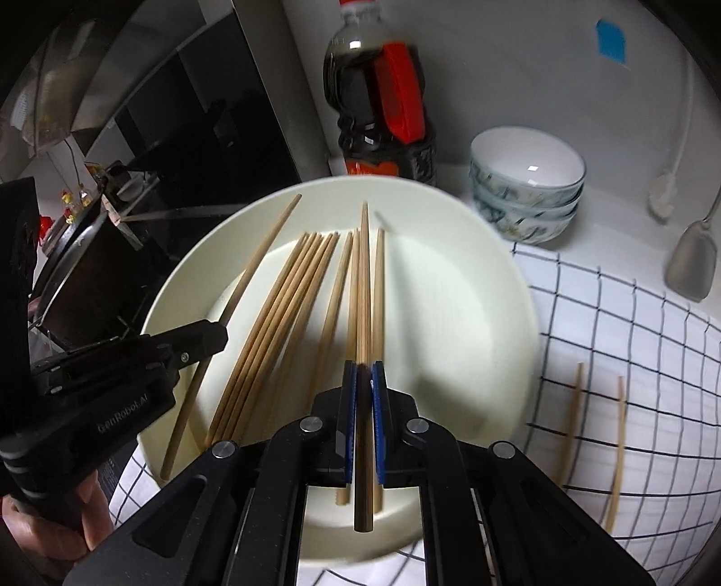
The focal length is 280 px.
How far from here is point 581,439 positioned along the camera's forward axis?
0.144m

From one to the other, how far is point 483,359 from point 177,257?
468mm

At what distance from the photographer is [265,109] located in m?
0.244

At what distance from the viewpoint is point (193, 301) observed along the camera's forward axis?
239mm

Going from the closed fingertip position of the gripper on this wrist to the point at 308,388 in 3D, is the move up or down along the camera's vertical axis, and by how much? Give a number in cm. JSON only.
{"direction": "down", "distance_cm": 2.1}

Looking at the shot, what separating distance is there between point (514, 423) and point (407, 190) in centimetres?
19.1

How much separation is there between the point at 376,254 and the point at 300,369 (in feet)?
0.393

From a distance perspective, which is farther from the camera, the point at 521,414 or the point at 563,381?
the point at 563,381

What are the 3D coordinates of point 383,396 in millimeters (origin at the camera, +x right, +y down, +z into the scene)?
(8, 31, 95)

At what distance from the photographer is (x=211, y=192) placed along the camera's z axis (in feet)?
1.321

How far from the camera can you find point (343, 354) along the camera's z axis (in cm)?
20.1

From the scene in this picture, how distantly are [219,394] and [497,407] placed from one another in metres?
0.207

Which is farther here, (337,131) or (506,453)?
(337,131)

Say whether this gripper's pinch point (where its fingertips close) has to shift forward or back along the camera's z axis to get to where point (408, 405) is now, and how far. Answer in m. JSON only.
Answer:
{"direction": "back", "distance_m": 0.036}

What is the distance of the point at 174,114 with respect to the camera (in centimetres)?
27.0

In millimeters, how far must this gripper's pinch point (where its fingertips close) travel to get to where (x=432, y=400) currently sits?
66

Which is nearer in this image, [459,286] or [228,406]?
[228,406]

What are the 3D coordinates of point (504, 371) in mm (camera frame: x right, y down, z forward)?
(87, 39, 152)

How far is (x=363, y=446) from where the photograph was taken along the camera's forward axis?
10.1 cm

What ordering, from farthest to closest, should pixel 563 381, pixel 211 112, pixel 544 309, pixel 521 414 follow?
1. pixel 211 112
2. pixel 544 309
3. pixel 563 381
4. pixel 521 414

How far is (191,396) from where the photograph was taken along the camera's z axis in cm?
13.8

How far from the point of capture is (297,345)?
0.699 ft

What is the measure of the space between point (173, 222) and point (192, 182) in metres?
0.136

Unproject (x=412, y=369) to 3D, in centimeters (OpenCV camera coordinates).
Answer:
(3.5, 4.3, 18.6)

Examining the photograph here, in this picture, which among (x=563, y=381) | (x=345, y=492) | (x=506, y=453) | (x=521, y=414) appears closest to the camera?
(x=506, y=453)

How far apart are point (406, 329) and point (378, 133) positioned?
17.9 centimetres

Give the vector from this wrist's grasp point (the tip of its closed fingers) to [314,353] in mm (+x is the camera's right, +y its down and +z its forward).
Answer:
(-37, -2, 78)
